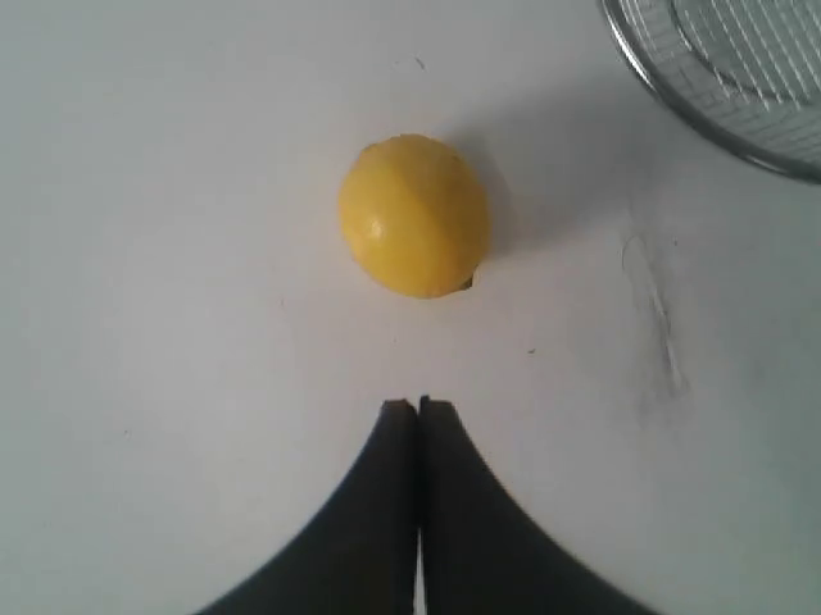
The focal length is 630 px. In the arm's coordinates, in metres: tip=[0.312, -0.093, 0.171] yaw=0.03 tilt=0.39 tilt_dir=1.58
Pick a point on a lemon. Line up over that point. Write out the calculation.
Lemon: at (414, 218)
Where the gripper would land: (409, 362)
Gap right in the image ≈ 0.001 m
Gap up in the image ≈ 0.057 m
Image right, in the arm's axes = (cos(yaw), sin(yaw)) = (cos(0.03), sin(0.03)) = (1.000, 0.030)
Image up, in the arm's axes = (-sin(yaw), cos(yaw)) = (-0.030, 1.000)
Move = gap right × image right + gap up × image up = 0.001 × (1.000, 0.030) + 0.057 × (-0.030, 1.000) = (-0.001, 0.057) m
Goal = tip + move = (0.312, -0.093) + (-0.001, 0.057) = (0.311, -0.036) m
Length of the move = √((-0.001)² + 0.057²) = 0.057 m
Lined up to begin with (within 0.02 m)? 0.057 ≥ 0.02, so no
